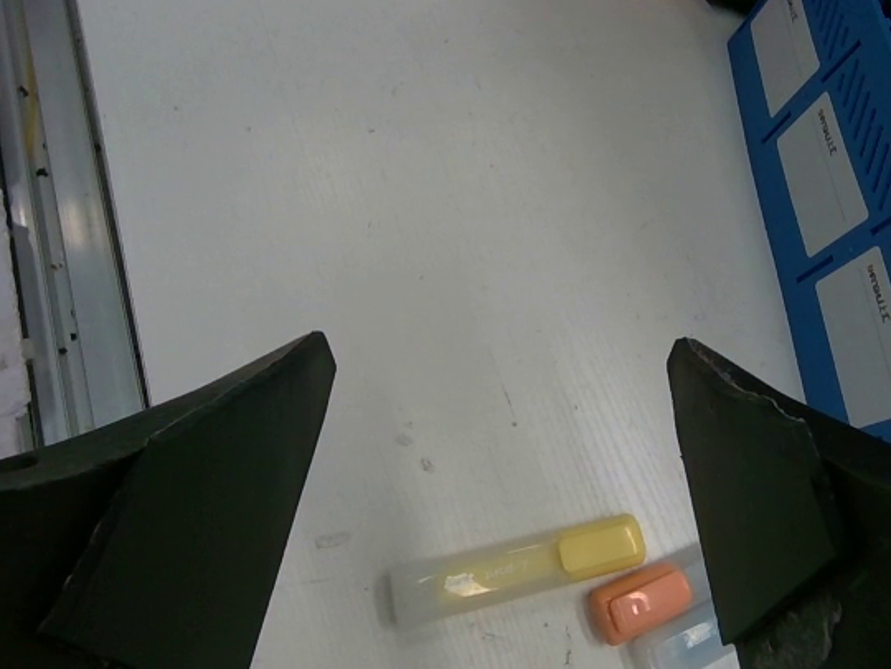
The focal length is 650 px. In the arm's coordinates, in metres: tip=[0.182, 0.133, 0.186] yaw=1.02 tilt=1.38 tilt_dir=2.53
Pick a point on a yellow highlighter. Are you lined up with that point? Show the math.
Yellow highlighter: pixel (466, 582)
Spot straight below the gripper: (400, 484)
Error right in the image ≈ 0.031 m
Error up in the image ≈ -0.041 m
Image right, in the arm's axes = (cos(yaw), sin(yaw)) = (cos(1.02), sin(1.02)) = (0.523, 0.852)
Image up, in the arm's axes = (-sin(yaw), cos(yaw)) = (-0.852, 0.523)
Move = error right · image right + error up · image up = 0.031 · (0.523, 0.852) + (-0.041) · (-0.852, 0.523) = (0.051, 0.005) m
Goal = tip + move = (0.182, 0.133) + (0.051, 0.005) = (0.233, 0.138) m
Length of the move = √(0.051² + 0.005²) = 0.051 m
Lined up (within 0.02 m)? 0.051 ≥ 0.02, so no
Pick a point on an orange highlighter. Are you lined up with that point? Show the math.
Orange highlighter: pixel (645, 598)
Spot straight below the gripper: (400, 484)
Error right in the image ≈ 0.112 m
Error up in the image ≈ -0.046 m
Image right, in the arm's axes = (cos(yaw), sin(yaw)) = (cos(1.02), sin(1.02)) = (0.523, 0.852)
Image up, in the arm's axes = (-sin(yaw), cos(yaw)) = (-0.852, 0.523)
Move = error right · image right + error up · image up = 0.112 · (0.523, 0.852) + (-0.046) · (-0.852, 0.523) = (0.098, 0.071) m
Goal = tip + move = (0.182, 0.133) + (0.098, 0.071) = (0.280, 0.204) m
Length of the move = √(0.098² + 0.071²) = 0.121 m
Lined up (within 0.02 m)? 0.121 ≥ 0.02, so no
